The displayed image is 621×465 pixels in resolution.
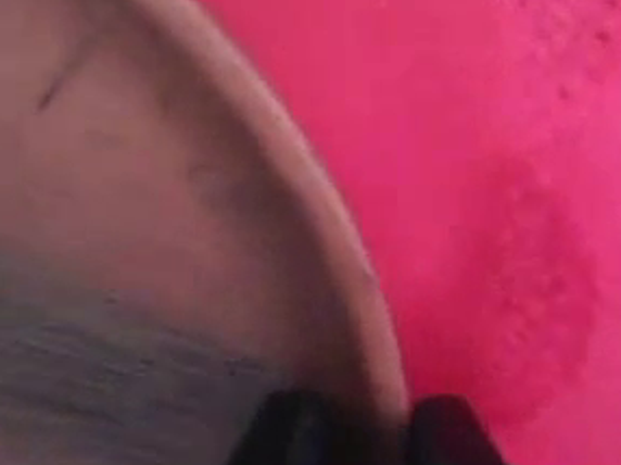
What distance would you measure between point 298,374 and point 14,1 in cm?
4.9

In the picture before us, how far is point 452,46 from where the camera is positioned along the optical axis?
4.10 inches

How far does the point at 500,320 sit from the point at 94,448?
49 mm

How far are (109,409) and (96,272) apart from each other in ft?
0.06

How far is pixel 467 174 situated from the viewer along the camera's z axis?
0.11 metres

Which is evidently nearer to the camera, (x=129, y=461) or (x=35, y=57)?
(x=35, y=57)

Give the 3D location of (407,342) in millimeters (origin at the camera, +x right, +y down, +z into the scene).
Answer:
(11, 13, 123)

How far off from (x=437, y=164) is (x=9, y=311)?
4.9cm

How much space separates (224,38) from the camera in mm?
103

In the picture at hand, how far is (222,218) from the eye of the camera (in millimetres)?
112

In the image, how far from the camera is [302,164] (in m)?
0.11

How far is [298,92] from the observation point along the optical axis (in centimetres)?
11.0

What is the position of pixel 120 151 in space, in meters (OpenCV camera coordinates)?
(-0.019, -0.008, 0.109)

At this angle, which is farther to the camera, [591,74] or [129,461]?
[129,461]

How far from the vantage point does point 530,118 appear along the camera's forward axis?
0.11 meters

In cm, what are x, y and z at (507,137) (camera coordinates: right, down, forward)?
(2.0, -1.0, 10.8)

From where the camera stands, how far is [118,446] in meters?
0.12

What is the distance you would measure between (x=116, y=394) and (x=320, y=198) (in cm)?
3.4

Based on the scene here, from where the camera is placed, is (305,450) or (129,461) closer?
(305,450)

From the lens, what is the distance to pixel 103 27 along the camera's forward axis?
4.08 inches
